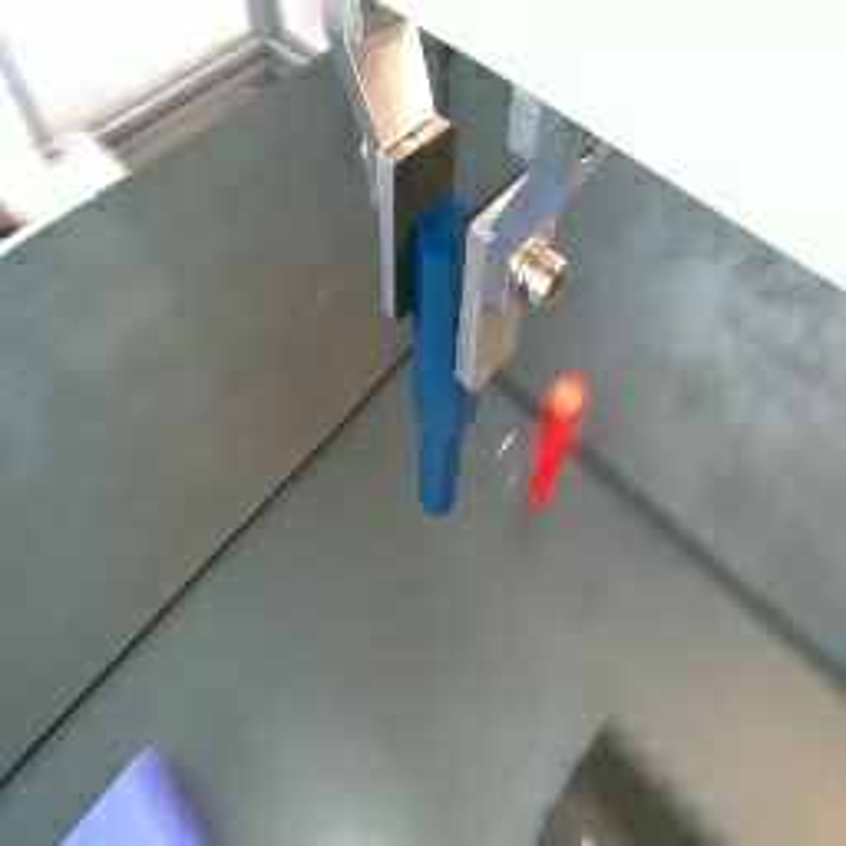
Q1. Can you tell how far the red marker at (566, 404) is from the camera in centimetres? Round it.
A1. 35cm

